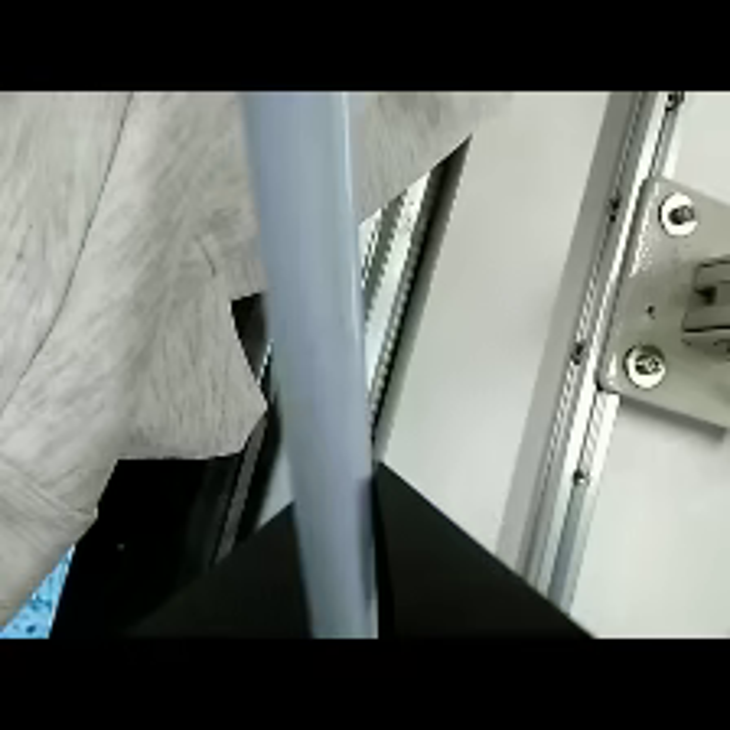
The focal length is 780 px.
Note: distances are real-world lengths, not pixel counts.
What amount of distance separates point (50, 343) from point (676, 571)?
294mm

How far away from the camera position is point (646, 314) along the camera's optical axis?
346 mm

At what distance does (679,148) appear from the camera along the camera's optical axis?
1.195 feet

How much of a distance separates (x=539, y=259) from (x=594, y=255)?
0.092 ft

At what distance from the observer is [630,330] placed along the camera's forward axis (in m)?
0.344

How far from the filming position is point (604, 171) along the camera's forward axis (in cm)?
36.3

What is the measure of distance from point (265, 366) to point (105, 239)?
94mm

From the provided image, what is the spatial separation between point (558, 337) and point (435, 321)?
0.061 metres

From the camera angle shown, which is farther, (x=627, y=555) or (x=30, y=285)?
(x=627, y=555)

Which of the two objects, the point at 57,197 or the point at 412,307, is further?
the point at 412,307

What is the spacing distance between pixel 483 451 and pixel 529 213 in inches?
4.29

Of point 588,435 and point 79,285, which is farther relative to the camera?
point 588,435

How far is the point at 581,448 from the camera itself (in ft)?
1.132

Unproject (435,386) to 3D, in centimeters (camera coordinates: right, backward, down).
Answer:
(4.1, -33.9, 0.4)

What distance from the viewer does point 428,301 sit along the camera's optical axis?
0.338 meters

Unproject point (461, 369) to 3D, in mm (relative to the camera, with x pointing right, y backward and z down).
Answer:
(53, -342, -3)

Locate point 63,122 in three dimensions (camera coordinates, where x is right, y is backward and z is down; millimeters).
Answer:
(-87, -247, -81)

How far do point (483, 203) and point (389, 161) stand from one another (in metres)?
0.048

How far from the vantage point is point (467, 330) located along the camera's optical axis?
343 mm

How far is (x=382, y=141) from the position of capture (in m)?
0.328

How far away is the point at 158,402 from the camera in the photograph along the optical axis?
0.281m
